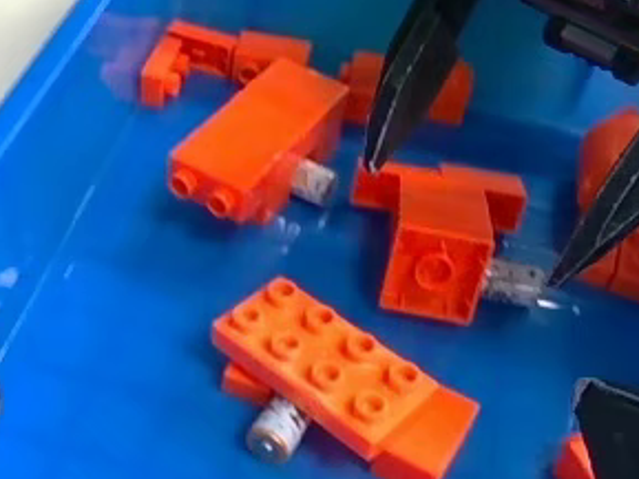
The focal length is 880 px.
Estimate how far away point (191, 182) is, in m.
0.279
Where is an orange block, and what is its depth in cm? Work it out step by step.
Location: (438, 254)
Opposite edges: (428, 316), (453, 191)
Size in the image = √((453 - 428)² + (316 - 191)²) = 127 px
Actual size ≈ 4.2 cm
Depth = focal length · actual size / size in the image = 880 · 4.2 / 127 = 29.1 cm
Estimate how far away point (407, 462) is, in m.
0.233
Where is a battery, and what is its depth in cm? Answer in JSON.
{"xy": [516, 281], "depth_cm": 28.1}
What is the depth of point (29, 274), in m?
0.273
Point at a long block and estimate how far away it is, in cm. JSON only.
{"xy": [348, 378], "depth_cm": 24.0}
